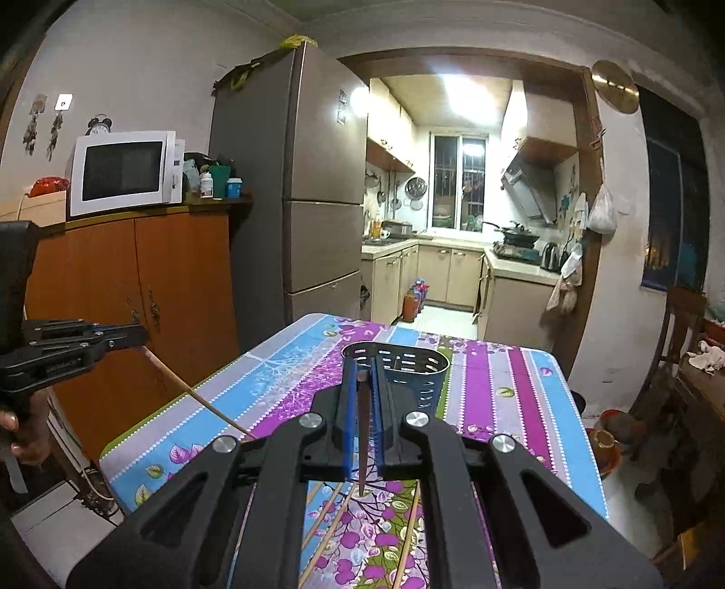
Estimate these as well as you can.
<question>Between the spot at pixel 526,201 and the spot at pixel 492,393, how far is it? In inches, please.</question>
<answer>around 94.9 in</answer>
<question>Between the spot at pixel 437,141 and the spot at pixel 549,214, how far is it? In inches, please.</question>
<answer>around 81.1 in</answer>
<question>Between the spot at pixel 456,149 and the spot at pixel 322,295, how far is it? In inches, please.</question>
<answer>around 122.4 in</answer>
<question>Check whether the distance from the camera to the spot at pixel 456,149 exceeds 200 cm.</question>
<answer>yes</answer>
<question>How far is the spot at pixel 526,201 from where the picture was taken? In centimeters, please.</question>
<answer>around 221.5 cm</answer>
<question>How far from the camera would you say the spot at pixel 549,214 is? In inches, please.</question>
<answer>around 71.8 in</answer>
